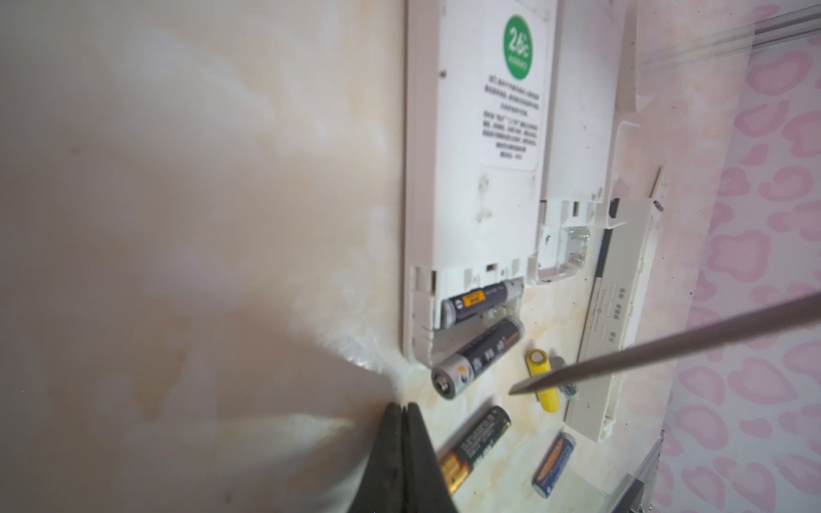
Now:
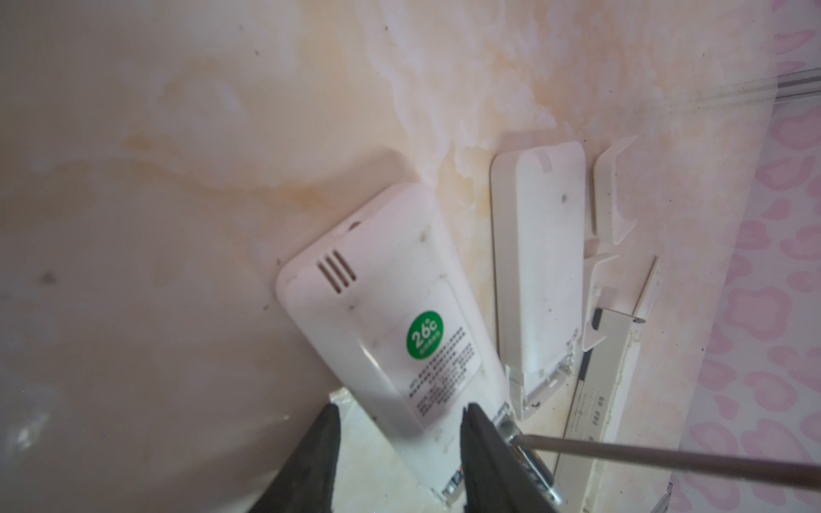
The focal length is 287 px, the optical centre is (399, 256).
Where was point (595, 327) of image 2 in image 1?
[613, 215]
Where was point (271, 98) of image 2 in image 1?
out of view
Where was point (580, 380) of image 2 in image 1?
[597, 277]
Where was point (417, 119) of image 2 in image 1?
out of view
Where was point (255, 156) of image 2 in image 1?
out of view
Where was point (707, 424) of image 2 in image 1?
[696, 369]
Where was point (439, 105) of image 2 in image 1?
out of view
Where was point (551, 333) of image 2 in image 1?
[586, 170]
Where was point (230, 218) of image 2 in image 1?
out of view
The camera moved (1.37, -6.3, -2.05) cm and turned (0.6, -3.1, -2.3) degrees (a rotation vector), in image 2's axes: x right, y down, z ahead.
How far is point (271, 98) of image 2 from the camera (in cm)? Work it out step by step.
Match in image 1: out of view, so can't triangulate
Depth by eye ≈ 7.2 cm
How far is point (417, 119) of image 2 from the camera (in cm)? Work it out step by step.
Match in image 1: out of view, so can't triangulate
Depth by eye ≈ 9.7 cm
